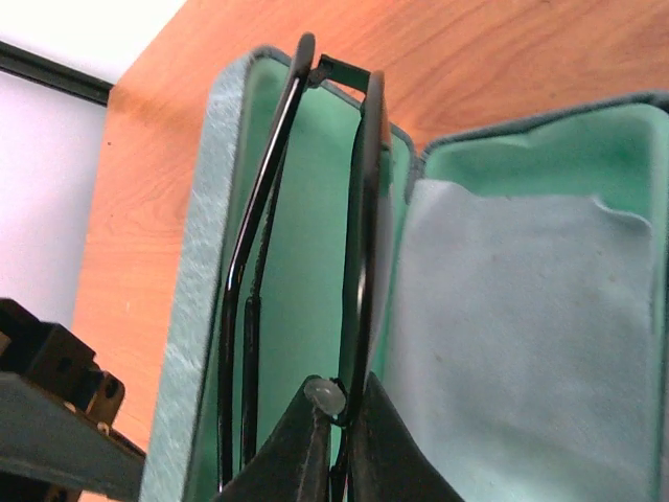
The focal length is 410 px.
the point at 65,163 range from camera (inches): 23.3
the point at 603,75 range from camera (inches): 4.3
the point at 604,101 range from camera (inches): 3.6
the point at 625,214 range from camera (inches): 3.6
